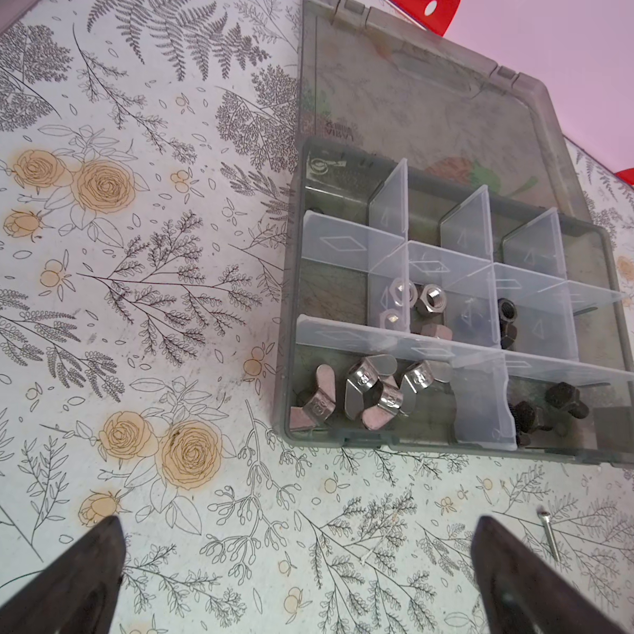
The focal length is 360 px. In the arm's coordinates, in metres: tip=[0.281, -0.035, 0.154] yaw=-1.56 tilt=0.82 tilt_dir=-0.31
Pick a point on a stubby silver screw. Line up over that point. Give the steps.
Stubby silver screw: pixel (542, 513)
Going straight down, the gripper lands at: (232, 482)
Error right in the image: about 0.248 m
Error up in the image: about -0.031 m
Image right, in the arm's axes = (cos(yaw), sin(yaw)) = (cos(-1.56), sin(-1.56)) = (0.011, -1.000)
Image up, in the arm's axes = (-sin(yaw), cos(yaw)) = (1.000, 0.011)
Move = error right * image right + error up * image up = 0.248 * (0.011, -1.000) + (-0.031) * (1.000, 0.011) = (-0.028, -0.248) m
Goal = tip + move = (0.281, -0.035) + (-0.028, -0.248) = (0.253, -0.283) m
Length of the move = sqrt((-0.028)^2 + (-0.248)^2) = 0.250 m
Lined up to begin with (within 0.02 m)? 0.250 >= 0.02, so no
